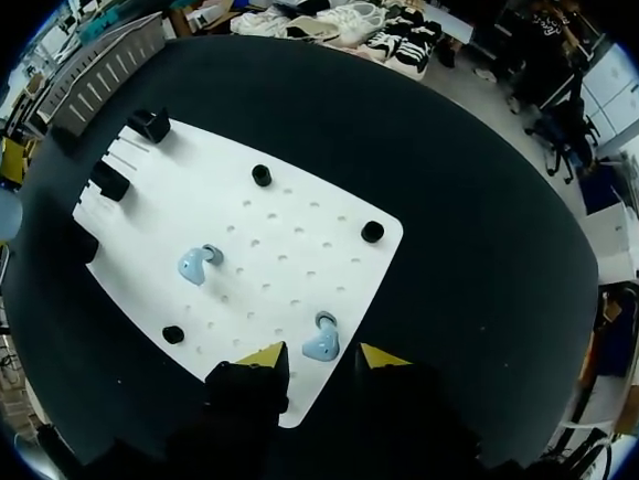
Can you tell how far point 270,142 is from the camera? The depth is 0.170 m.
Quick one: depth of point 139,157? Close to 0.159 m.
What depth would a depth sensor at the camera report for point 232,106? I'd say 0.181 m.
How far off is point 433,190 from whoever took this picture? Approximately 0.166 m.
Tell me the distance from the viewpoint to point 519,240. Close to 0.161 m.
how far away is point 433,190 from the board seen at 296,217 Roughly 0.109 m.
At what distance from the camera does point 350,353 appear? Around 0.134 m.
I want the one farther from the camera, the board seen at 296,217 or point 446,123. Point 446,123 sits farther back.
